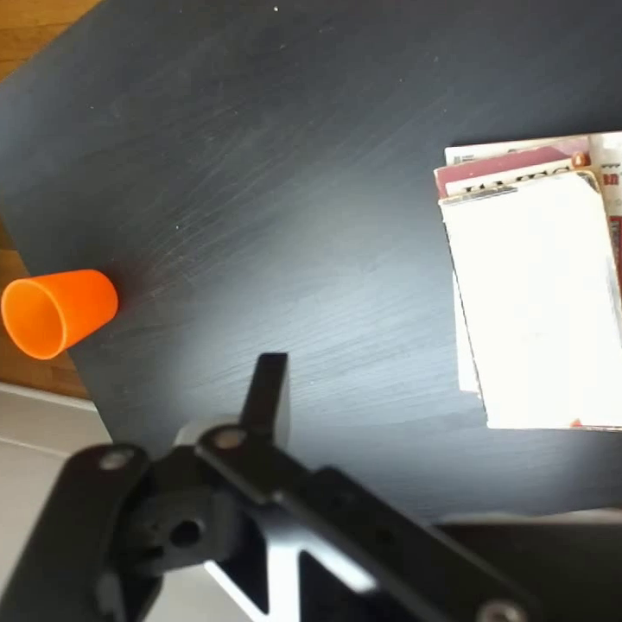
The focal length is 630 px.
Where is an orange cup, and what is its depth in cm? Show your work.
Pixel: (80, 306)
Opposite edges: (55, 273), (65, 350)
Size in pixels = sqrt((65 - 55)^2 + (350 - 273)^2) = 78 px
Physical size ≈ 7.4 cm
Depth = focal length * physical size / size in pixels = 630 * 7.4 / 78 = 59.8 cm
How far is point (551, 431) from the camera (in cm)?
51.1
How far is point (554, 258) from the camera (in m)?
0.430
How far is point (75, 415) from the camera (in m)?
1.318
